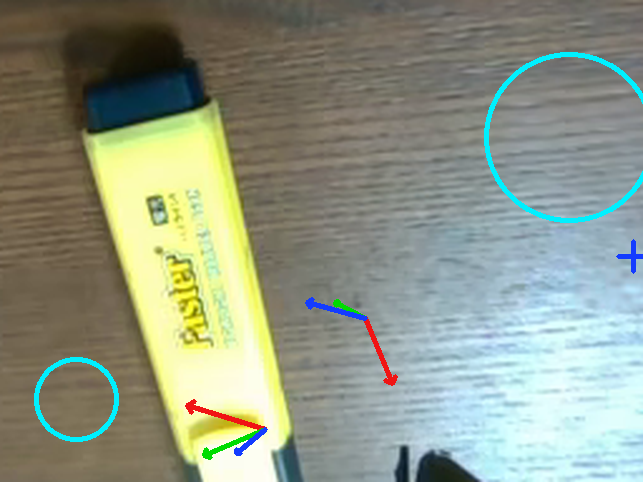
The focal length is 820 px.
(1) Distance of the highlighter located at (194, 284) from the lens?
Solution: about 15.6 centimetres
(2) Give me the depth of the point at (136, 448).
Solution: about 18.7 centimetres
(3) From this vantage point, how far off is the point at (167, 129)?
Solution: about 14.4 centimetres
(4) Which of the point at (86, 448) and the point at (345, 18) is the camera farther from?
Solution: the point at (86, 448)
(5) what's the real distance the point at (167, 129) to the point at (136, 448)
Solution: about 8.2 centimetres
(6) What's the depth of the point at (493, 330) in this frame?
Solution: about 18.5 centimetres
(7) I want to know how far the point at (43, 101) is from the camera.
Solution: about 15.3 centimetres
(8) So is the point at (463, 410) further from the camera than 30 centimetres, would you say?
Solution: no
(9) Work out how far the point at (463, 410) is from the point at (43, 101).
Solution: about 11.3 centimetres
